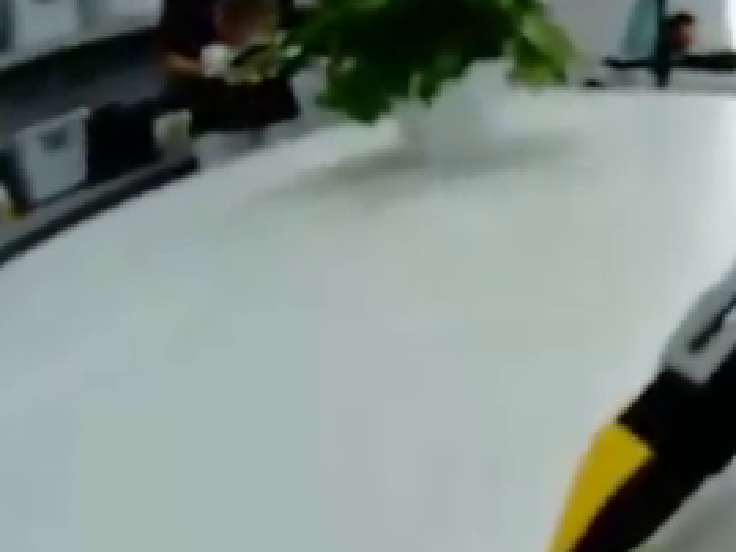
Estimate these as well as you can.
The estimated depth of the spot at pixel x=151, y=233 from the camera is 68 cm.
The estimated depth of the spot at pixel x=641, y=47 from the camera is 165 cm.
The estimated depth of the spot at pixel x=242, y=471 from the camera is 22 cm.
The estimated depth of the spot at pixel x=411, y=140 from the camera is 73 cm.
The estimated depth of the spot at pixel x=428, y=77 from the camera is 64 cm.
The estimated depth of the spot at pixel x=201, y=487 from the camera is 22 cm.
